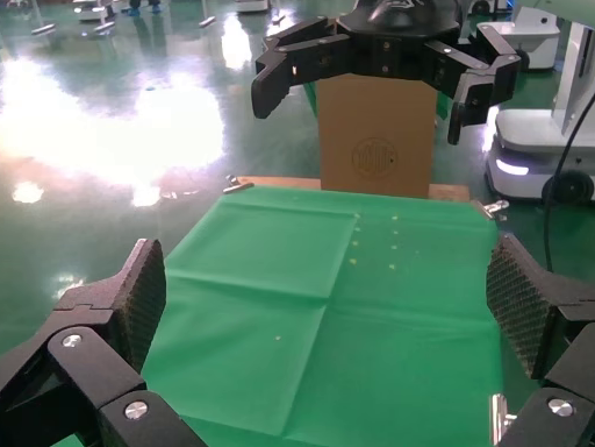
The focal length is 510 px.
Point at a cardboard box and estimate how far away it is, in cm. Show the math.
Pixel: (375, 110)
Endpoints: (318, 130), (434, 140)
Apparent size = sqrt((434 - 318)^2 + (140 - 130)^2) = 116 px
True size: about 38.1 cm
Distance from the camera = focal length * true size / apparent size = 510 * 38.1 / 116 = 167.5 cm
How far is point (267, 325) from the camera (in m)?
0.772
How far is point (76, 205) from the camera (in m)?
2.460
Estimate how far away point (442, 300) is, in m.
0.809
